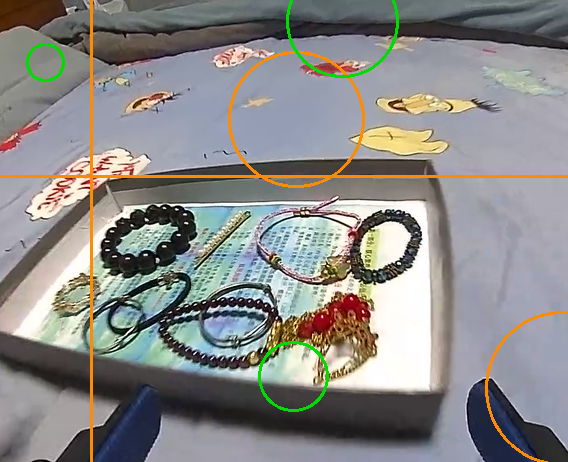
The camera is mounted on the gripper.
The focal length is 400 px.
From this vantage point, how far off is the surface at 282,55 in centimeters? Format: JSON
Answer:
{"value_cm": 85.8}
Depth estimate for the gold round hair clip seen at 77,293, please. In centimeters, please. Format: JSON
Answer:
{"value_cm": 27.1}
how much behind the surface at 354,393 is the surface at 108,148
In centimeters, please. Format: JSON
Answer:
{"value_cm": 39.8}
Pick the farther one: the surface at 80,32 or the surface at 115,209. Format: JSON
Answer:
{"value": "surface at 80,32"}
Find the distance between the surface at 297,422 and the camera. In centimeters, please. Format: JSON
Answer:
{"value_cm": 15.9}
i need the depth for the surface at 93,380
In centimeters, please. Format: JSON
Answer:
{"value_cm": 19.1}
